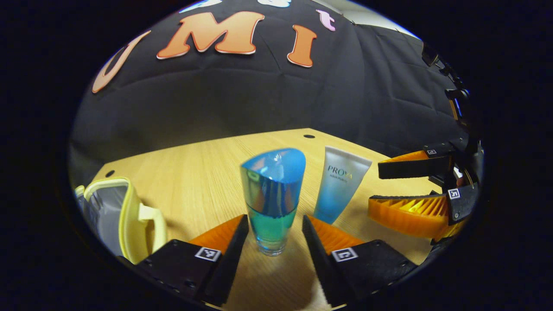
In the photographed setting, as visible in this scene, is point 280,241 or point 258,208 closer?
point 258,208

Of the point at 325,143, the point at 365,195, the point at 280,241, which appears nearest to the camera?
the point at 280,241

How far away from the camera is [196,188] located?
0.841 feet

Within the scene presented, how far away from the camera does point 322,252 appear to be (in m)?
0.070

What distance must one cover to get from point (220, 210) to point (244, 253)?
0.100 m

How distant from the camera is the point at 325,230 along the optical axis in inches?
4.13

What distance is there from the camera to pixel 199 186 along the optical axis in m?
0.266

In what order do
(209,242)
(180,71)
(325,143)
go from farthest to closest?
1. (325,143)
2. (180,71)
3. (209,242)

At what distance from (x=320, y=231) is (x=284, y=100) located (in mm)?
650

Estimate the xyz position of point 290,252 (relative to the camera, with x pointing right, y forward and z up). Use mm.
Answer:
(19, 146, -143)

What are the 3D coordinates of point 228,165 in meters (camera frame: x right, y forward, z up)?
(-0.130, 0.358, -0.021)

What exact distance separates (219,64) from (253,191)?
55.2 centimetres

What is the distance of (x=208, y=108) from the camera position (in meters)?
0.462

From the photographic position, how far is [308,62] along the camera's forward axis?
1.752ft

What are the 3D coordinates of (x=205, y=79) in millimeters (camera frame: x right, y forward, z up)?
(-263, 382, 333)

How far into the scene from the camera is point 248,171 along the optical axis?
0.080 m

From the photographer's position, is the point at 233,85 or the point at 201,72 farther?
the point at 233,85

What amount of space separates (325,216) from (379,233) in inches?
4.92

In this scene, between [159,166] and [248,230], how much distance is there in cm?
38.6

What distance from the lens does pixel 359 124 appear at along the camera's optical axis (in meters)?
0.644

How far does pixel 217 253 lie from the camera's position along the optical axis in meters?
0.061

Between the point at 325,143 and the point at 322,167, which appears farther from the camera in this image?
the point at 325,143

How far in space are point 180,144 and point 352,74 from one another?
0.982 metres
